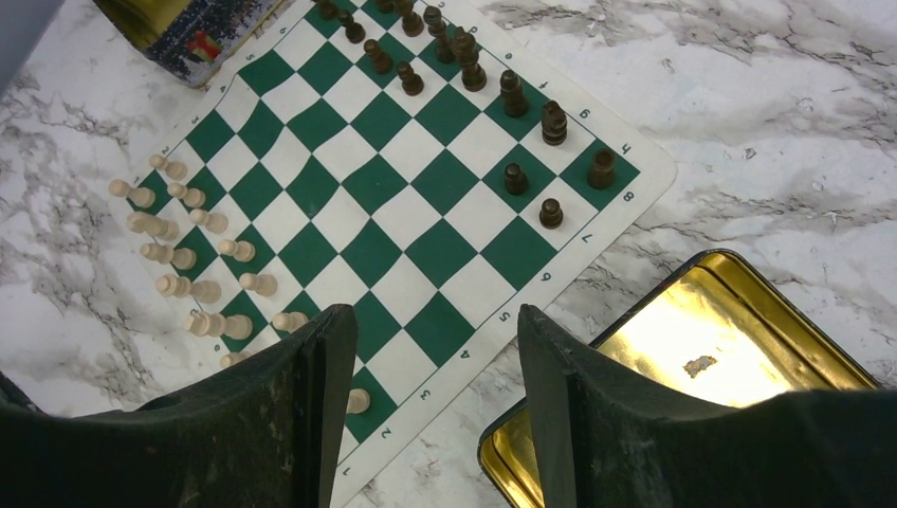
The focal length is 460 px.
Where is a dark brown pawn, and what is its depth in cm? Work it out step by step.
Position in the image: (381, 60)
Edge pixels: (369, 39), (386, 71)
Size in pixels = √((386 - 369)² + (71 - 39)²) = 36 px
Actual size ≈ 2.6 cm
Depth = focal length · actual size / size in pixels = 460 · 2.6 / 36 = 33.2 cm
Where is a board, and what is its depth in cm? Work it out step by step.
Position in the image: (347, 169)
Edge pixels: (209, 359), (524, 49)
Size in pixels = √((524 - 209)² + (359 - 49)²) = 442 px
Actual size ≈ 33.0 cm
Depth = focal length · actual size / size in pixels = 460 · 33.0 / 442 = 34.3 cm
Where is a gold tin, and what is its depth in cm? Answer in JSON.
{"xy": [714, 336], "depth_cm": 26.5}
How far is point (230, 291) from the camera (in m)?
0.35
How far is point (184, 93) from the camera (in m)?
0.41
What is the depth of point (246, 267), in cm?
35.4
